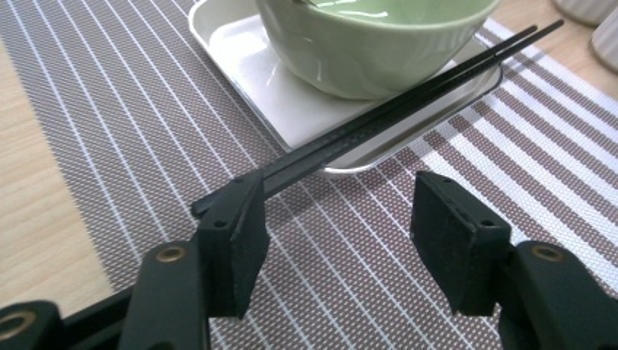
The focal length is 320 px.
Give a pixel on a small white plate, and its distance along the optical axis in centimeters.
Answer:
[248, 66], 19.1 centimeters

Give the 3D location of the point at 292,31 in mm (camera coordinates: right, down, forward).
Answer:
(-7, -60, 131)

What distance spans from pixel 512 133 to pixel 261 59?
0.158m

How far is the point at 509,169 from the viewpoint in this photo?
17.2cm

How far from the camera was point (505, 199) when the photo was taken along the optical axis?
16.2cm

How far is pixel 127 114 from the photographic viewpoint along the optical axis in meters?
0.166

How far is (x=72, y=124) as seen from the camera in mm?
159

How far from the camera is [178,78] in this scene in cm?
18.2

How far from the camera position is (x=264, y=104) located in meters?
0.177

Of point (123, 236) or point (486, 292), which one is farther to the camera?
point (123, 236)

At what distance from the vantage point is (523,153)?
17.9cm

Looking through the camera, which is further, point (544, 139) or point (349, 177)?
point (544, 139)

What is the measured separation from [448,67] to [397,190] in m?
0.105

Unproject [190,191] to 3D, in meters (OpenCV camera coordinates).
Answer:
(-0.056, 0.008, 0.147)

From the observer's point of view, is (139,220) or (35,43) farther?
(35,43)

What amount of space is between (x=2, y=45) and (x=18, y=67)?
0.074 feet

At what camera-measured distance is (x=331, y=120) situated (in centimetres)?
17.7

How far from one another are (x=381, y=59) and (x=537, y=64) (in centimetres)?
16.7
